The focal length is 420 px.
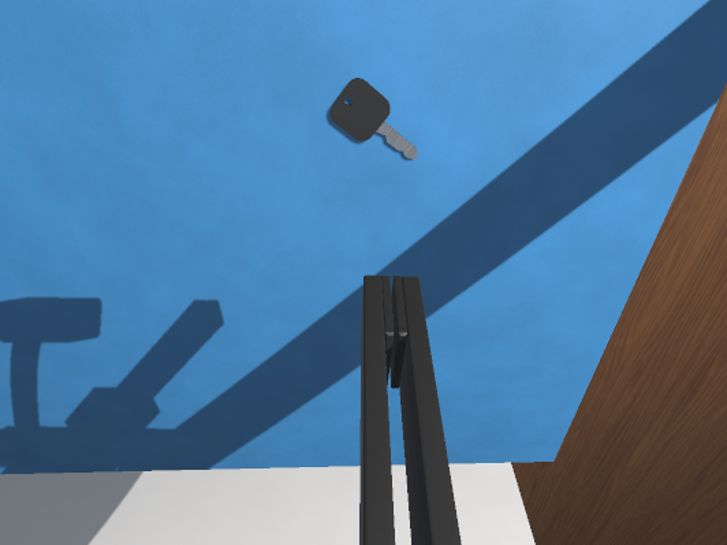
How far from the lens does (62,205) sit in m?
0.247

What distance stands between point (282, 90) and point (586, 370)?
0.310m

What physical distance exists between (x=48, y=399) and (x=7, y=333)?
0.079m

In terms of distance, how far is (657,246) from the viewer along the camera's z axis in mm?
1313

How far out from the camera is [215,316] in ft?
0.990

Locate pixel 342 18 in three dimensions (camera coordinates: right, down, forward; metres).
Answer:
(-0.010, -0.117, 0.191)

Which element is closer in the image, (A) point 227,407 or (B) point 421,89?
(B) point 421,89

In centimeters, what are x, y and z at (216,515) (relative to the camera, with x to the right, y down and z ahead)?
(-19.3, 32.0, 55.2)

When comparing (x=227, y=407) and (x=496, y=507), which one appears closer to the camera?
(x=227, y=407)

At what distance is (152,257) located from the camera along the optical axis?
0.887ft

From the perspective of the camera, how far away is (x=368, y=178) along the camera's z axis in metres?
0.238

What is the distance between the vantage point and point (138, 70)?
20.3 cm

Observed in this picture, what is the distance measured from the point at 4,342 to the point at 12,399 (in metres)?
0.076

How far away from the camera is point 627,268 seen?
27.8 centimetres

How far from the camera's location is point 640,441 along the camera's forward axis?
1986 mm

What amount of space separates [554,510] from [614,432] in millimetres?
792
